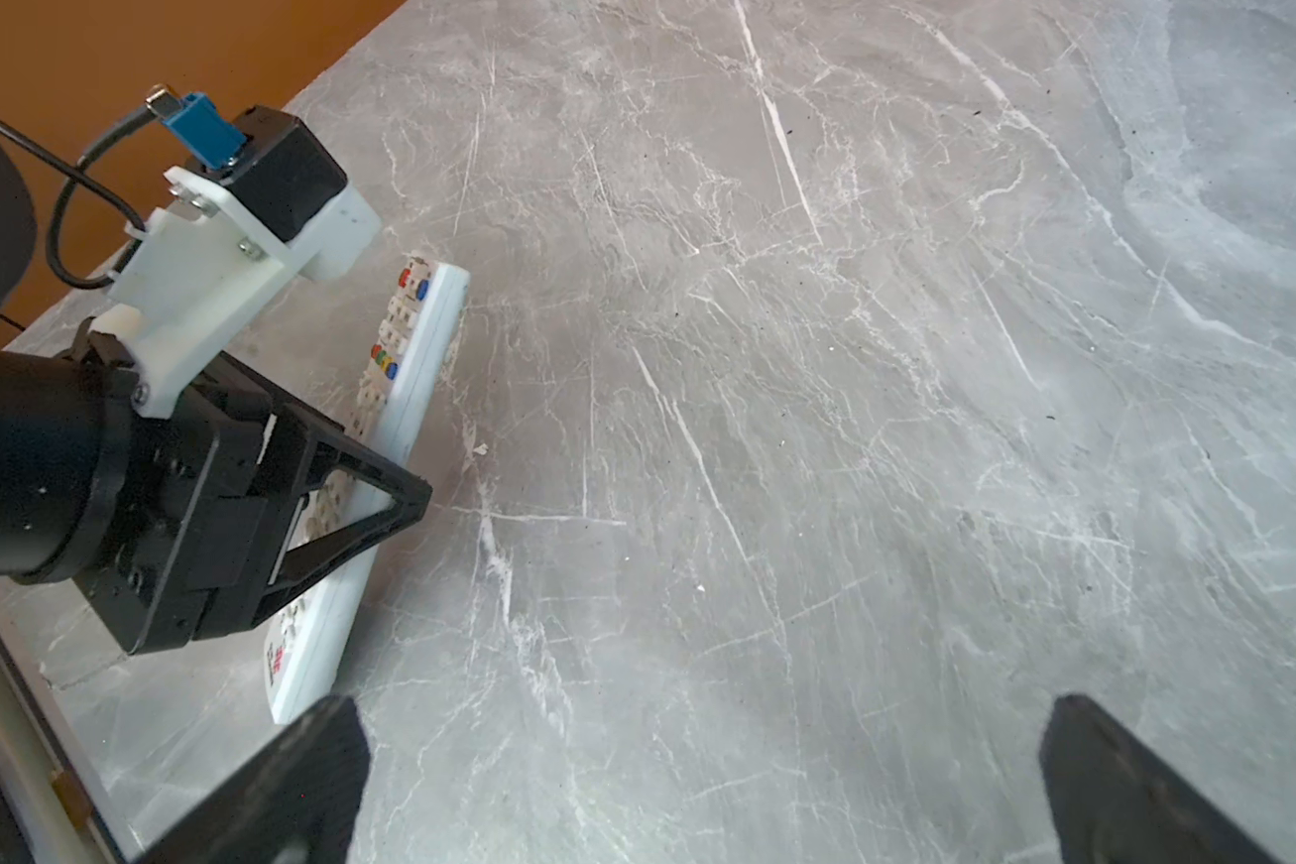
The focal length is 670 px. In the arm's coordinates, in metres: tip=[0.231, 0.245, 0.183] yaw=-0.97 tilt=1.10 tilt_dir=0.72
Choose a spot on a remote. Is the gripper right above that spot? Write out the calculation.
Remote: at (411, 359)
Going straight down, the gripper lands at: (820, 802)
Gap right in the picture: about -0.138 m
Gap up in the picture: about 0.137 m
Picture right, in the arm's axes = (cos(yaw), sin(yaw)) = (cos(-0.97), sin(-0.97)) = (0.565, -0.825)
Picture up, in the arm's axes = (-sin(yaw), cos(yaw)) = (0.825, 0.565)
Move = gap right * picture right + gap up * picture up = -0.138 * (0.565, -0.825) + 0.137 * (0.825, 0.565) = (0.035, 0.191) m
Target = tip + move = (0.231, 0.245) + (0.035, 0.191) = (0.266, 0.436) m
Distance to move = sqrt(0.035^2 + 0.191^2) = 0.194 m
Lined up (within 0.02 m)? 0.194 >= 0.02, so no
